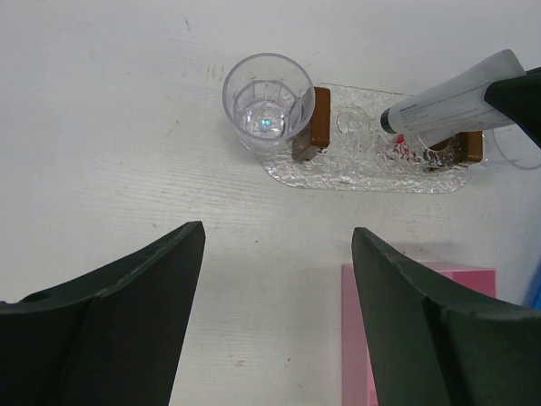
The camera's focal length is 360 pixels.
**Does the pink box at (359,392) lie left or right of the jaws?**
Right

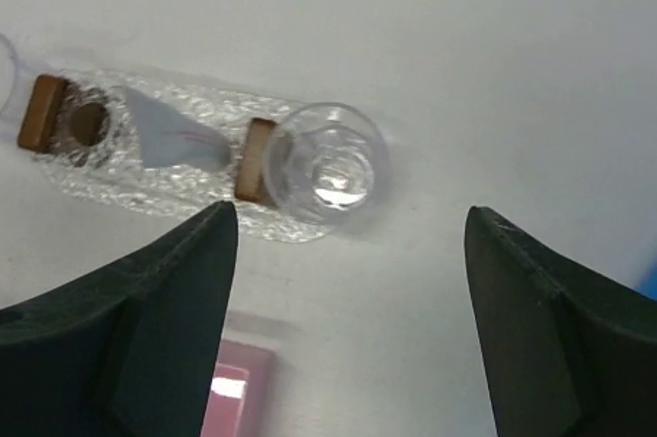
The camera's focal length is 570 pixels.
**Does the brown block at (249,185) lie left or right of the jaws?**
Left

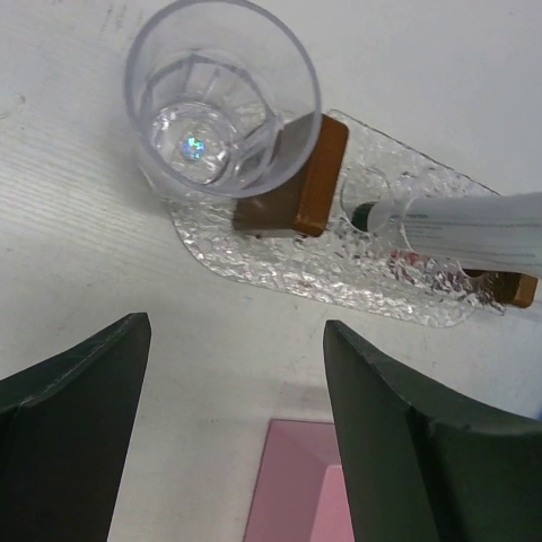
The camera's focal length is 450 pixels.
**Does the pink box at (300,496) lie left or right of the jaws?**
Right

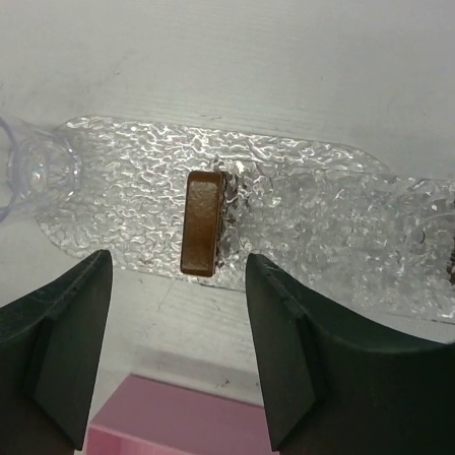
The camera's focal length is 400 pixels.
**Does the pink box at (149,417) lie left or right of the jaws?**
Left

